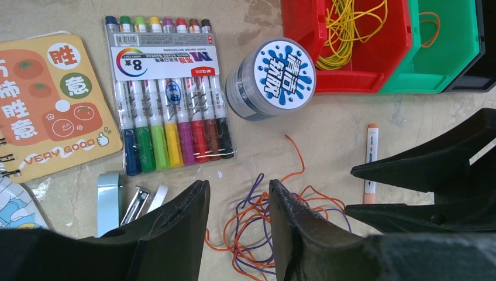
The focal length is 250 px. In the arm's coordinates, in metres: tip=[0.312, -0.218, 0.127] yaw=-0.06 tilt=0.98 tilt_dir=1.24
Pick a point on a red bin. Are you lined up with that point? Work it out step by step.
Red bin: at (378, 55)
Spot straight below the gripper: (201, 177)
Gap right in the image ≈ 0.192 m
Gap up in the image ≈ 0.141 m
Image right, in the arm's axes = (cos(yaw), sin(yaw)) = (cos(-0.06), sin(-0.06)) = (0.998, -0.060)
Image up, in the arm's axes = (-sin(yaw), cos(yaw)) = (0.060, 0.998)
Move = gap right × image right + gap up × image up = 0.192 × (0.998, -0.060) + 0.141 × (0.060, 0.998) = (0.200, 0.129) m
Target = tip + move = (0.312, -0.218) + (0.200, 0.129) = (0.512, -0.089) m
Length of the move = √(0.200² + 0.129²) = 0.238 m
Lined up (within 0.02 m)? 0.238 ≥ 0.02, so no
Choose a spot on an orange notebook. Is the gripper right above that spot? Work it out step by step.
Orange notebook: at (59, 132)
Spot straight below the gripper: (201, 177)
Gap right in the image ≈ -0.117 m
Gap up in the image ≈ 0.037 m
Image right, in the arm's axes = (cos(yaw), sin(yaw)) = (cos(-0.06), sin(-0.06)) = (0.998, -0.060)
Image up, in the arm's axes = (-sin(yaw), cos(yaw)) = (0.060, 0.998)
Move = gap right × image right + gap up × image up = -0.117 × (0.998, -0.060) + 0.037 × (0.060, 0.998) = (-0.115, 0.044) m
Target = tip + move = (0.312, -0.218) + (-0.115, 0.044) = (0.197, -0.174) m
Length of the move = √((-0.115)² + 0.044²) = 0.123 m
Lined up (within 0.02 m)? 0.123 ≥ 0.02, so no
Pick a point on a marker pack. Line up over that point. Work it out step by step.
Marker pack: at (162, 50)
Spot straight below the gripper: (201, 177)
Gap right in the image ≈ -0.042 m
Gap up in the image ≈ 0.116 m
Image right, in the arm's axes = (cos(yaw), sin(yaw)) = (cos(-0.06), sin(-0.06)) = (0.998, -0.060)
Image up, in the arm's axes = (-sin(yaw), cos(yaw)) = (0.060, 0.998)
Move = gap right × image right + gap up × image up = -0.042 × (0.998, -0.060) + 0.116 × (0.060, 0.998) = (-0.035, 0.118) m
Target = tip + move = (0.312, -0.218) + (-0.035, 0.118) = (0.277, -0.100) m
Length of the move = √((-0.035)² + 0.118²) = 0.123 m
Lined up before moving (within 0.02 m)? 0.123 ≥ 0.02, so no
